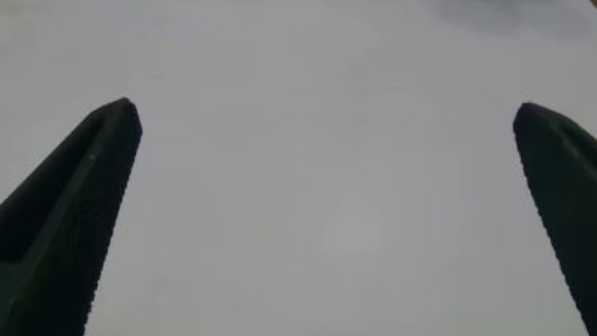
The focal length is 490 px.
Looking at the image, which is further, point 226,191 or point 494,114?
point 494,114

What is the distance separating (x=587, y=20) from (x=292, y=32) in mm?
288

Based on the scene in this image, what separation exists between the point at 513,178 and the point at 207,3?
301 mm

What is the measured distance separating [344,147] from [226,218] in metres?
0.095

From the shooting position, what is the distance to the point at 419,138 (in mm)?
335

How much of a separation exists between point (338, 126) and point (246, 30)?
0.139 m

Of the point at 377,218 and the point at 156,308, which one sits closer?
the point at 156,308

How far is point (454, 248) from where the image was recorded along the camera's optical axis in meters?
0.276

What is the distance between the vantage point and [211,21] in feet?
1.377

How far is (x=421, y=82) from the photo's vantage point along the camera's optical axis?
377 millimetres

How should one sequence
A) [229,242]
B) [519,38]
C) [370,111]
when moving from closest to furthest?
[229,242] < [370,111] < [519,38]

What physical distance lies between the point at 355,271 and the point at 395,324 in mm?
34

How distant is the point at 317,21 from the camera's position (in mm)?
430

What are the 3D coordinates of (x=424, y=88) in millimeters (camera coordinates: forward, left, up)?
(372, -97, 61)

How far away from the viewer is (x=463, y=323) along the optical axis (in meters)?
0.246

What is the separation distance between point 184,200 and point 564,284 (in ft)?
0.702

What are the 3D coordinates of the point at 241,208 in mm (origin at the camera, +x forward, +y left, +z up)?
(284, 33, -23)

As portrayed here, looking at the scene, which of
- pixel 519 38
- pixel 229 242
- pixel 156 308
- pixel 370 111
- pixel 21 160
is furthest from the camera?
pixel 519 38

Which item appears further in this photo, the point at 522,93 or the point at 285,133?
the point at 522,93

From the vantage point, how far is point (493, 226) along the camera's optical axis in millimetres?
288

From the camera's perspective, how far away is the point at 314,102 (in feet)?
1.158

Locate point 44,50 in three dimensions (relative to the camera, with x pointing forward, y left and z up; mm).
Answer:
(377, 202, 94)

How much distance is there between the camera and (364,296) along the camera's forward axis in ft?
0.827
